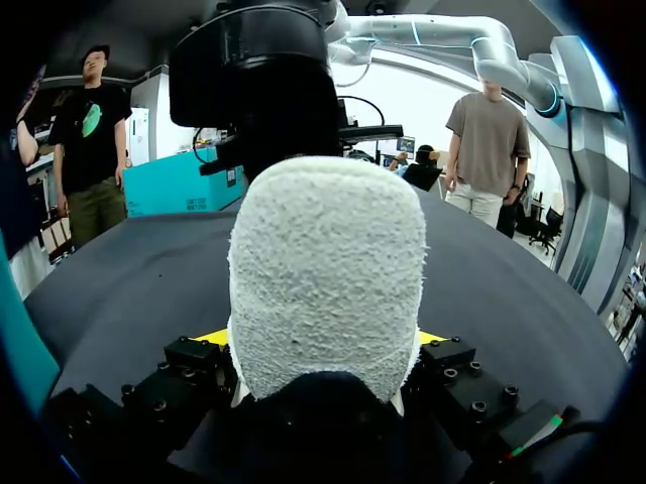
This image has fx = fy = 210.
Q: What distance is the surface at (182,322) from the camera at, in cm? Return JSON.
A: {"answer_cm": 14.1}
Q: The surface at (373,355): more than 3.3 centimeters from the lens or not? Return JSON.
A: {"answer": true}
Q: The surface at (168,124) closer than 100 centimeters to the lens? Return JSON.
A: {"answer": false}
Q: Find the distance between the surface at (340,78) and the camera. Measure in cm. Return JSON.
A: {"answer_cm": 239.9}
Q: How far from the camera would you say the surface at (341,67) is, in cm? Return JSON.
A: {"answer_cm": 231.7}
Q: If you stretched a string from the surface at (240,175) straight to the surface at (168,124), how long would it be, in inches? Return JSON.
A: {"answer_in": 133.0}
